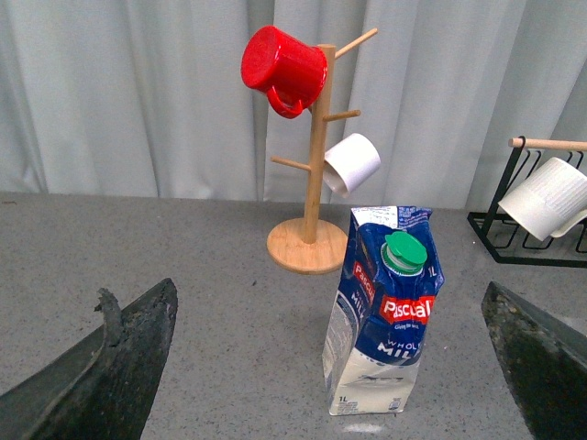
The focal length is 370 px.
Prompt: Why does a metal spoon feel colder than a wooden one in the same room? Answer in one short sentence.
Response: Metal conducts heat away from your hand faster than wood does.

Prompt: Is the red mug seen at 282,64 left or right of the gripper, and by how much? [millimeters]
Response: Left by 20 millimeters

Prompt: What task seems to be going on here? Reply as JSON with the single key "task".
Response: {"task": "possibly reaching for the carton or the mugs, though nothing is being held yet"}

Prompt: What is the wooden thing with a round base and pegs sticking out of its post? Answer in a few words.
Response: A mug tree

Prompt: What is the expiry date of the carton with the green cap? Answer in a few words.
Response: Can't tell from the photo.

